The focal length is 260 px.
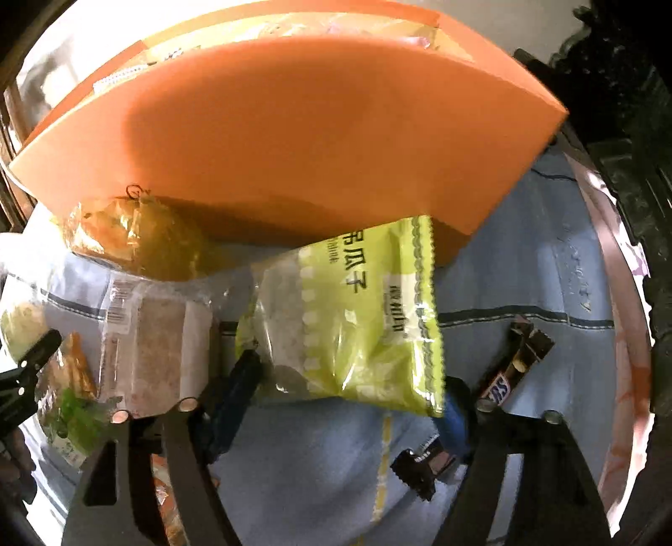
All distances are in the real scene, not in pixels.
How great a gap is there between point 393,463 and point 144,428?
119 mm

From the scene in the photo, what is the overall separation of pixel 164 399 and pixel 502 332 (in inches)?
7.78

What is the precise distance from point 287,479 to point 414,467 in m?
0.067

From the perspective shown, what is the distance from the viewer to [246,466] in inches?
4.32

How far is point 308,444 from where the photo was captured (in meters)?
0.117

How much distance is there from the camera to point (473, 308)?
14.8 cm

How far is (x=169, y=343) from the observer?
0.105 m

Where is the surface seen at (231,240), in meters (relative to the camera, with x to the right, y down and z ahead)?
(-0.066, -0.029, 0.153)

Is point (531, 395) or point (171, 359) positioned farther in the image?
point (531, 395)

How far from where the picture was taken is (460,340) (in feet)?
0.459

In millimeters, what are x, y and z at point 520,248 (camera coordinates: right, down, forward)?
(146, -30, 168)

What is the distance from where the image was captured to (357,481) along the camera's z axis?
0.110 m

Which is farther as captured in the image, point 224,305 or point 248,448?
point 224,305

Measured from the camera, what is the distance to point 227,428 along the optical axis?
0.075 meters

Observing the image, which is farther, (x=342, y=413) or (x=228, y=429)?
(x=342, y=413)

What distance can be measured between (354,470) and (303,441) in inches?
1.25

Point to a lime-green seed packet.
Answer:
(360,318)

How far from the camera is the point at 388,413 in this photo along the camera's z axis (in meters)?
0.124
